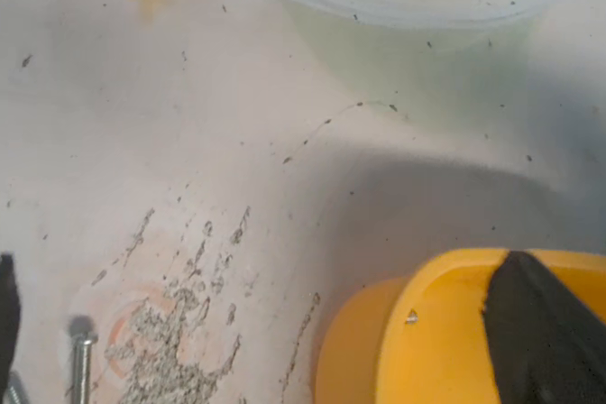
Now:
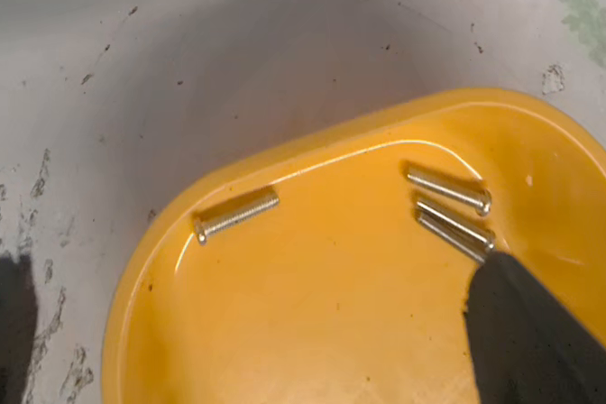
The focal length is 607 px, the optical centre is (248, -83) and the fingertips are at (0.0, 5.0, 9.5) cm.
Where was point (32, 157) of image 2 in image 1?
[236, 208]
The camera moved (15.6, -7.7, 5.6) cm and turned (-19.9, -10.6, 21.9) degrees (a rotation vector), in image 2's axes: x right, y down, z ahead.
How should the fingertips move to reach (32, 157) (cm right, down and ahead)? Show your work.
In image 1: (236, 208)
Lens distortion: small
With the camera's turn undone = (236, 208) rotated by (19.9, 10.6, -21.9) degrees = (408, -50)
Parallax in x = 408 − 32 = 376 px
Pixels from centre = 408 − 248 = 160 px
Depth = (focal length × move right − pixels from centre × move ahead) / parallax = (607 × 15.6 − 160 × 5.6) / 376 = (9469.2 − 896) / 376 = 8573.2 / 376 = 22.8 cm
Right of the camera ≈ -8.1 cm
Down from the camera ≈ 8.4 cm
Offset = (right, down, depth) − fingertips = (-8.1, 8.4, 22.8) − (0.0, 5.0, 9.5) = (-8.1, 3.4, 13.3) cm
Would closing now pinch that exact spot? no
